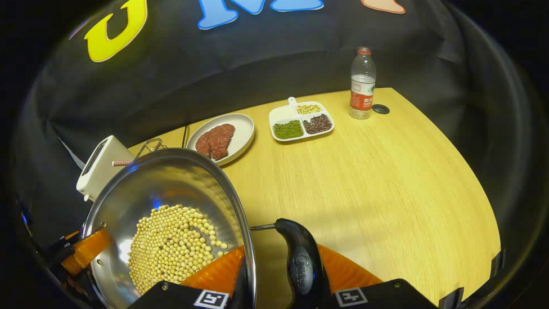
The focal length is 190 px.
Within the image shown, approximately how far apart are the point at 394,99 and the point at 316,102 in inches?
10.90

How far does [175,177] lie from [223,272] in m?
0.146

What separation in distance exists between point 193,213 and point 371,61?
47.7cm

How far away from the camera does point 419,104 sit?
1.706ft

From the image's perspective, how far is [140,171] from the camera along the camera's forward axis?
0.186 meters

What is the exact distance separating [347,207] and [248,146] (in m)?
0.289

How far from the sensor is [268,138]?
1.520 ft

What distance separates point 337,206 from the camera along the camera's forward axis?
0.288 metres

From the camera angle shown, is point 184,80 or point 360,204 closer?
point 360,204

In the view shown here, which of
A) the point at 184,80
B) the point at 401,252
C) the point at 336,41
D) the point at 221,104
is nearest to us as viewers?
the point at 401,252

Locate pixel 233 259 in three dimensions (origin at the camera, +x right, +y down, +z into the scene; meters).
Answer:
(-0.028, 0.078, 0.098)

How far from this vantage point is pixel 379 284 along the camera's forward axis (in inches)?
2.05

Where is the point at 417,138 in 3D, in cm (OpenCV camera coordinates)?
(35.8, -5.7, 34.7)

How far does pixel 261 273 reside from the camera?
21.2 cm

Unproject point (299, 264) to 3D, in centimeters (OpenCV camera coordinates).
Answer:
(1.5, 7.4, 8.9)

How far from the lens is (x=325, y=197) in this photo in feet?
1.003

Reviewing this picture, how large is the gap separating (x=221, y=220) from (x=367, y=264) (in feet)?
0.749

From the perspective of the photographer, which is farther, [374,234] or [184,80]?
[184,80]

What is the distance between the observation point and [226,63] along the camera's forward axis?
0.452 meters

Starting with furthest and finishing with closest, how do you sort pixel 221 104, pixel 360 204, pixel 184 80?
pixel 221 104
pixel 184 80
pixel 360 204

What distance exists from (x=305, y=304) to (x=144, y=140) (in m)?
0.816

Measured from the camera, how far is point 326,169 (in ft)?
1.154
